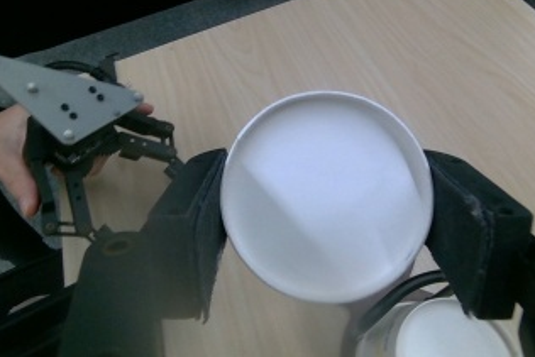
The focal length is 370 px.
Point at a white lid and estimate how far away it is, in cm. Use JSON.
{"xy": [327, 192], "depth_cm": 8.9}
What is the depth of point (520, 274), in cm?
7.0
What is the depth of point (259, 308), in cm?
30.7
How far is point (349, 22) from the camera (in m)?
0.471
